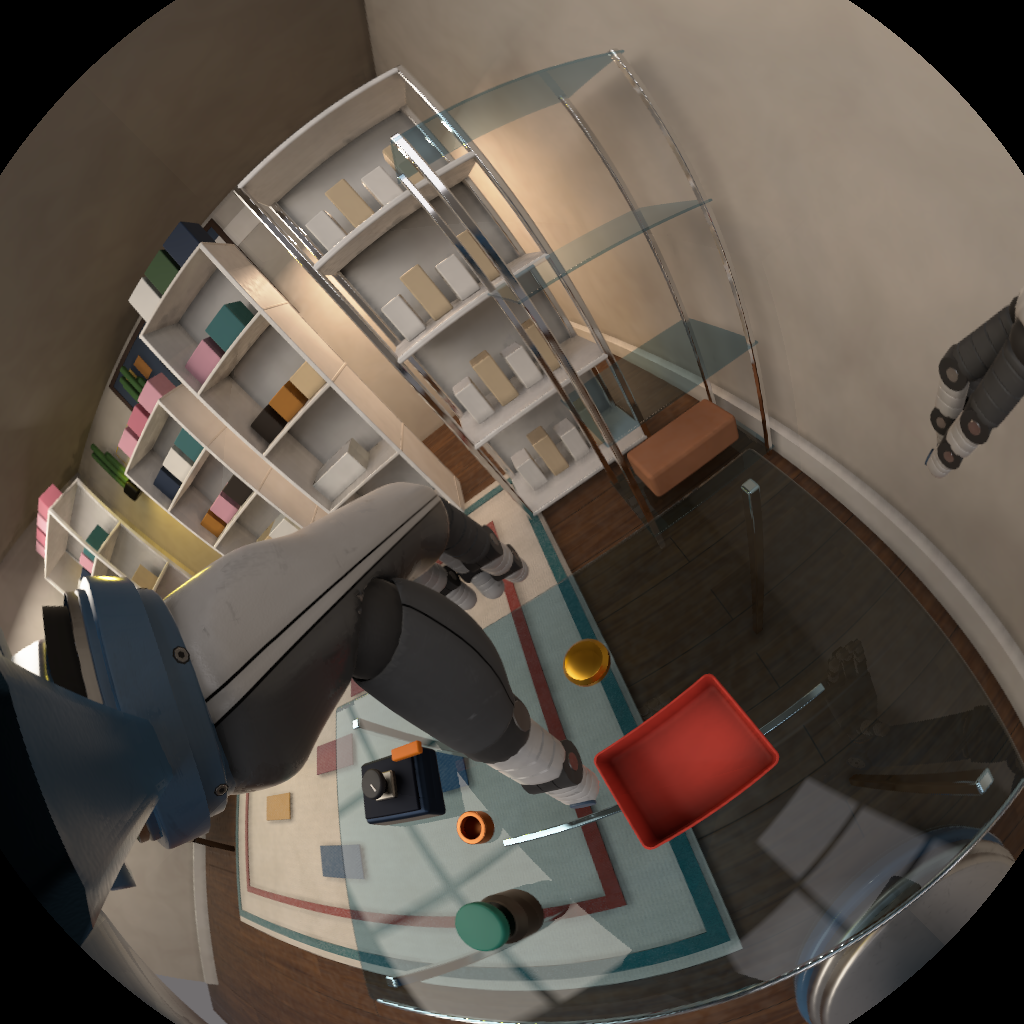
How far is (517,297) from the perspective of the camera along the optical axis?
73.6 cm

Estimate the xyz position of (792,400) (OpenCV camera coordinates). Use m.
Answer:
(0.990, -0.394, 1.000)

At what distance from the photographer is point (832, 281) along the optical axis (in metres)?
0.522

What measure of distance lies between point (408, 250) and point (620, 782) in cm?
178.0

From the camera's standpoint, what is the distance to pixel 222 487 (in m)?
2.188

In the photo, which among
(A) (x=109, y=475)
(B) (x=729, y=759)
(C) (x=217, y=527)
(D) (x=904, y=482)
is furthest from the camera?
(A) (x=109, y=475)

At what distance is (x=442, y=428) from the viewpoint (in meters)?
3.272

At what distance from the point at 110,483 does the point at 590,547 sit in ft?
16.840

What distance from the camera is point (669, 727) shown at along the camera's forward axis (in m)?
0.354

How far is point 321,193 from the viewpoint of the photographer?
981 millimetres

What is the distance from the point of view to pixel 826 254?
18.96 inches

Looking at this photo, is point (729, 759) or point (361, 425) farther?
point (361, 425)

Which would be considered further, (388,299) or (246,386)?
(246,386)

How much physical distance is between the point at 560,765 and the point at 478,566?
0.419 feet

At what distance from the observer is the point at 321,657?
7.2cm

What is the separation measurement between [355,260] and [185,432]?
5.113 feet

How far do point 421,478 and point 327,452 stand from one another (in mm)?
645

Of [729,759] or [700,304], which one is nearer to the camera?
[729,759]

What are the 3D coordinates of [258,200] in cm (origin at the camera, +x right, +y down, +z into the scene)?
(-97.0, -119.2, 80.8)

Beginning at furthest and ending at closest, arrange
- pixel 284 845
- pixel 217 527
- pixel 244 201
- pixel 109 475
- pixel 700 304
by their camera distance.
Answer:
pixel 109 475, pixel 217 527, pixel 284 845, pixel 700 304, pixel 244 201

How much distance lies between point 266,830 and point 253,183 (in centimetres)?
333.2

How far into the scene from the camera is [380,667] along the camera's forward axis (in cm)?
9.3

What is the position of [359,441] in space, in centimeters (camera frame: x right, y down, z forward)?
(-94.0, -43.5, 211.9)
